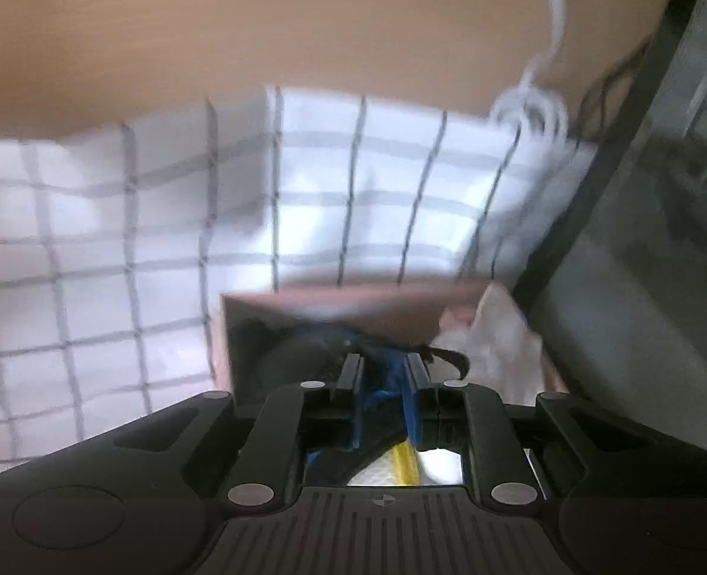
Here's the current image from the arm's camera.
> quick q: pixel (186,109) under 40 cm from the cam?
yes
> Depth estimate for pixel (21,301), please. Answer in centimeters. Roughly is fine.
About 21 cm.
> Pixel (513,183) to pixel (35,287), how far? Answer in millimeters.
It's about 307 mm.
